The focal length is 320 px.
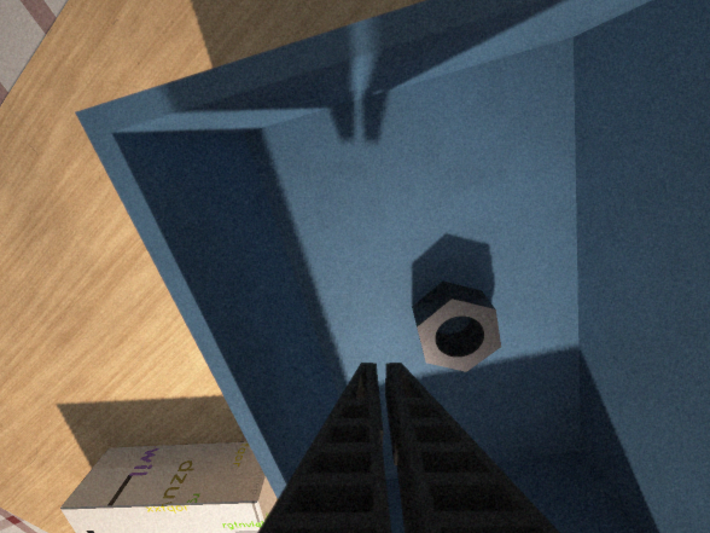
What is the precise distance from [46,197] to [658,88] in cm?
25.9

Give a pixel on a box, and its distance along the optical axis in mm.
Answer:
[172, 498], 194 mm

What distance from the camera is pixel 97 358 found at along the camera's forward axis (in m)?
0.202

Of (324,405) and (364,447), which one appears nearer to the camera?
(364,447)

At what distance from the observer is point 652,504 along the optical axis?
152 mm

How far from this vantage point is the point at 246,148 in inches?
5.76

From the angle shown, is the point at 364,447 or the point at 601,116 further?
the point at 601,116

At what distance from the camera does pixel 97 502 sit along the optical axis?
7.73 inches

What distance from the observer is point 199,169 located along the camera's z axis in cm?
10.3

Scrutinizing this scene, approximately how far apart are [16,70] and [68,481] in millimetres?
277

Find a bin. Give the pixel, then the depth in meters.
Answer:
(492, 202), 0.155 meters

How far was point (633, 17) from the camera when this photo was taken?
0.328 feet

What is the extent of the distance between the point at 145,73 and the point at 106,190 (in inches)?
2.38

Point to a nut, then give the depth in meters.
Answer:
(460, 342), 0.175 meters

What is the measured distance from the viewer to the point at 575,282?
0.170 meters

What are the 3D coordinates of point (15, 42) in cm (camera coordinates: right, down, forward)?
(-14.7, -9.7, 13.9)

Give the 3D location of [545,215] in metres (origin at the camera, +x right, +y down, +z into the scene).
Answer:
(0.093, -0.025, 0.157)

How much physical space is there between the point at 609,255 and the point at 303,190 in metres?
0.140

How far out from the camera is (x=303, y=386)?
149mm

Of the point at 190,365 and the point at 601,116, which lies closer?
the point at 601,116
